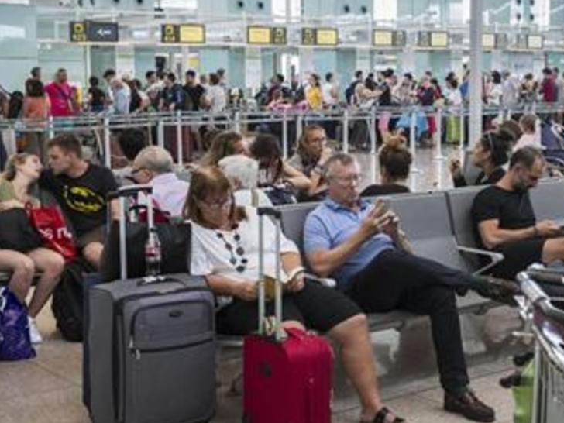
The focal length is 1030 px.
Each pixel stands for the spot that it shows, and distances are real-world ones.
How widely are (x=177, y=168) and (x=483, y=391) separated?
4.66 metres

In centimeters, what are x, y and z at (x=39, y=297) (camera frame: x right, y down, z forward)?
(-151, 54, 650)

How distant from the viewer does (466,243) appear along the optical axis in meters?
6.20

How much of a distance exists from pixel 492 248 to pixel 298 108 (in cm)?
1259

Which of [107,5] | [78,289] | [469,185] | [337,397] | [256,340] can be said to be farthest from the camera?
[107,5]

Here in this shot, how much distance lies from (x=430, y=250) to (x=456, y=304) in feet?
2.31

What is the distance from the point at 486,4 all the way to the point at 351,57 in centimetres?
559

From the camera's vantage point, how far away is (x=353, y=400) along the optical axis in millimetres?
5214

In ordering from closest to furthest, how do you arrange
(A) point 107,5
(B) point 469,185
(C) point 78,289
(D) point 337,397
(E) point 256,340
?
(E) point 256,340, (D) point 337,397, (C) point 78,289, (B) point 469,185, (A) point 107,5

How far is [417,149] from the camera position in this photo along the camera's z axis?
2215 cm

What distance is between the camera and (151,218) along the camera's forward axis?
482cm

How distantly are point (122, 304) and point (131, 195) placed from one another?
104cm

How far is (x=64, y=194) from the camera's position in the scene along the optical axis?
6.56 meters

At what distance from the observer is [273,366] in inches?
167

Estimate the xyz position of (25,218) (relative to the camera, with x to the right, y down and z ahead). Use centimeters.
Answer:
(-158, 4, 642)

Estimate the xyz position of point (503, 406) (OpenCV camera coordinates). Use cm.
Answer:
(109, 96, 506)

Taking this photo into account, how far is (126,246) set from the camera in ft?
15.8

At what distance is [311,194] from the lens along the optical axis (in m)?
7.10

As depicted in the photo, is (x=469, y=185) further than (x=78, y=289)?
Yes

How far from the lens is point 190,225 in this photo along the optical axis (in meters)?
4.95

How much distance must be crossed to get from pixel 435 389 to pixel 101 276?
5.96ft

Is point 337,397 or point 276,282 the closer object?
point 276,282

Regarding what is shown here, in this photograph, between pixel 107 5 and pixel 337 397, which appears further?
pixel 107 5
